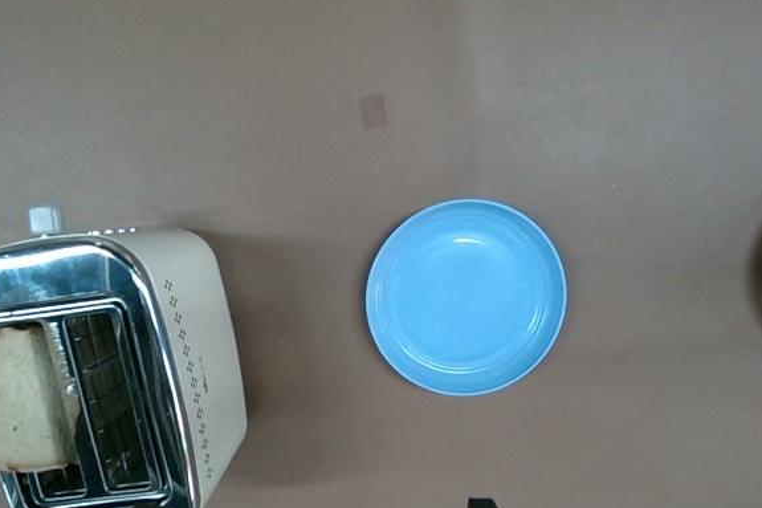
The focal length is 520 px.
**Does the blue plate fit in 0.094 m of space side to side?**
no

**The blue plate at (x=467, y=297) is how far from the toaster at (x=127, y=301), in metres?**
around 0.322 m

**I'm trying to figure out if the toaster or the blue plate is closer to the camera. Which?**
the toaster

